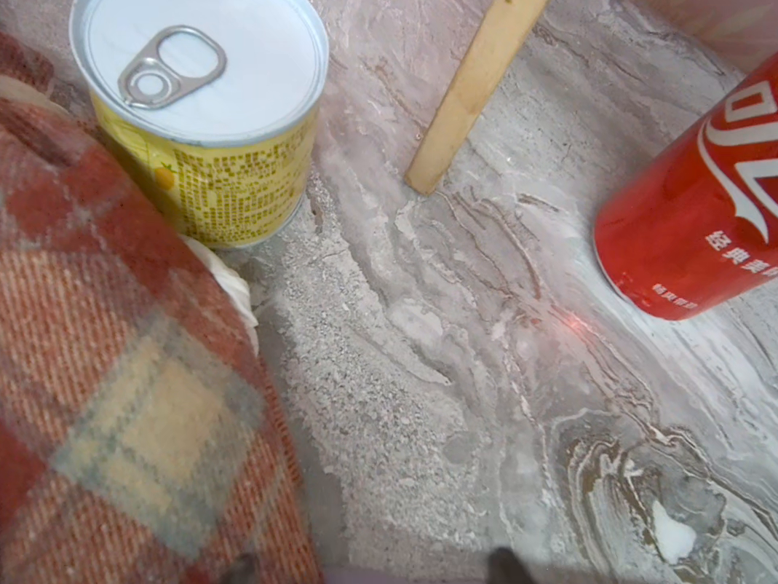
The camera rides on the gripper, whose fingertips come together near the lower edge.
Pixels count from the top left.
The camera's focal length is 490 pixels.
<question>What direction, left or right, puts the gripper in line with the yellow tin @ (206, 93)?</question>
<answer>left</answer>
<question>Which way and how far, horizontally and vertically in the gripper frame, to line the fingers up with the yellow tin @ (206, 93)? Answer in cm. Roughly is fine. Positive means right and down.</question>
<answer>(-5, -7)</answer>
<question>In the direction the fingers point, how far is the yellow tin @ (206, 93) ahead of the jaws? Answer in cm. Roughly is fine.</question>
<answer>9</answer>
